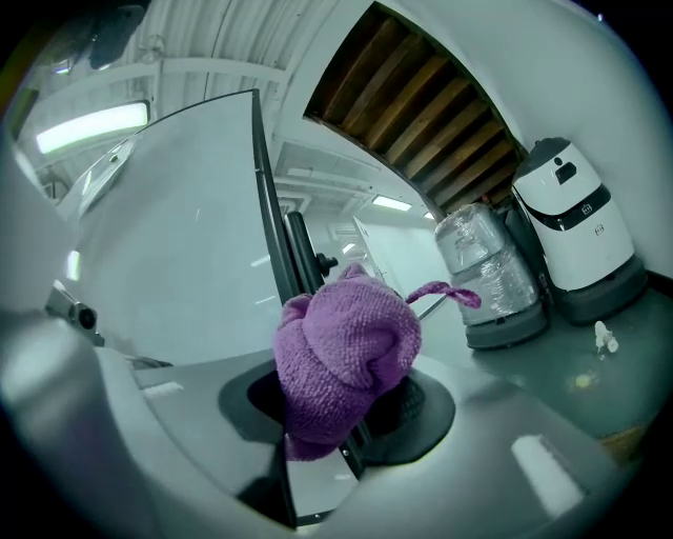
Prompt: I'd like the distance from the camera to the purple cloth near (x=345, y=354).
Response: ~0.05 meters

Prompt: Checking: how far is point (x=450, y=232) from my camera right now?
Response: ~1.04 meters

Prompt: Find the depth of point (x=380, y=212).
Response: ~3.38 meters

Prompt: What is the distance between the camera and point (x=365, y=352)?
Response: ~0.05 meters

Prompt: Relative to the camera, is point (x=343, y=150) farther off than point (x=314, y=205)? (Y/N)
Response: N

